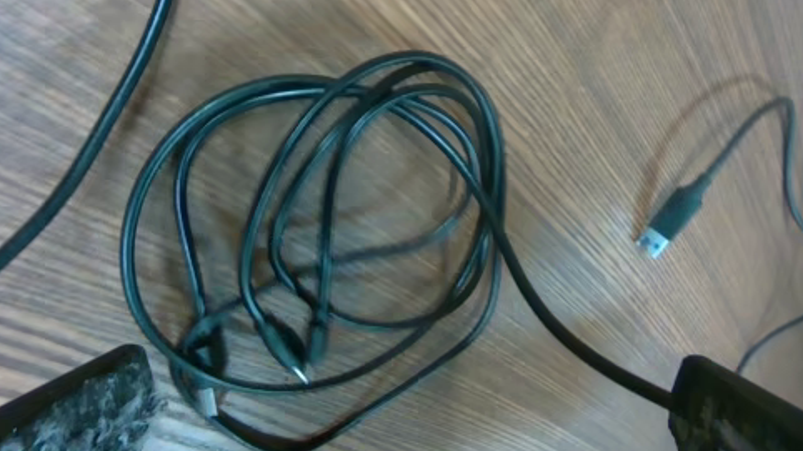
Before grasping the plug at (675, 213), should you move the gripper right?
yes
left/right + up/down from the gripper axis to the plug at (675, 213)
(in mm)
Right 135 mm, then down 65 mm.
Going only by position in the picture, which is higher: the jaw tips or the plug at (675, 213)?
The plug at (675, 213).
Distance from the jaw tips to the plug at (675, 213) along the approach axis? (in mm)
Roughly 179 mm.
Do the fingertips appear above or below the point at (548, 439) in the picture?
Above.
